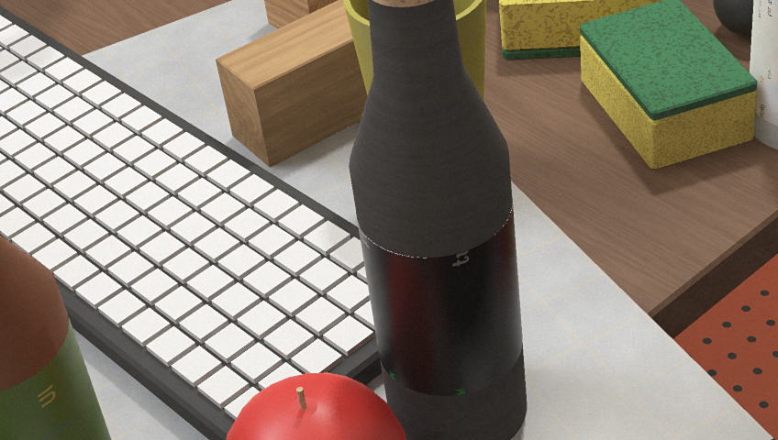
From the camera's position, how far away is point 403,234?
53.9 cm

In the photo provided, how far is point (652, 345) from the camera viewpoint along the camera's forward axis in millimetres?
656

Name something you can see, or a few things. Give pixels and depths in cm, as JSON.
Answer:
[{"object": "block", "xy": [294, 85], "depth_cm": 76.4}]

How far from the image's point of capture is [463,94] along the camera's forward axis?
0.52 metres

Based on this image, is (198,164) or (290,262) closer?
(290,262)

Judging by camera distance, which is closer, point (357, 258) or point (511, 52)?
point (357, 258)

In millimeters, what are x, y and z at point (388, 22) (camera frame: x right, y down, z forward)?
(0, -67, 498)

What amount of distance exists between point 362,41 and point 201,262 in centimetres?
13.1

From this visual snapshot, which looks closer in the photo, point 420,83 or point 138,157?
point 420,83

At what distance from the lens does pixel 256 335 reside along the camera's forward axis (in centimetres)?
66.6

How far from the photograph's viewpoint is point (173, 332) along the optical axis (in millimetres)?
671

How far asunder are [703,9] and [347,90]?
219 millimetres

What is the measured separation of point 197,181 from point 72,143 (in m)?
0.08

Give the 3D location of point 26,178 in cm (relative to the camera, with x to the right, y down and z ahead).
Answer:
(-18.9, -2.2, 77.2)

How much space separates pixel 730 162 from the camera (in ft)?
2.45

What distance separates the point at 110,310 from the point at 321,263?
100mm

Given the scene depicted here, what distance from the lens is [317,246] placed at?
705mm

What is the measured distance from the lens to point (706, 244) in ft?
2.30
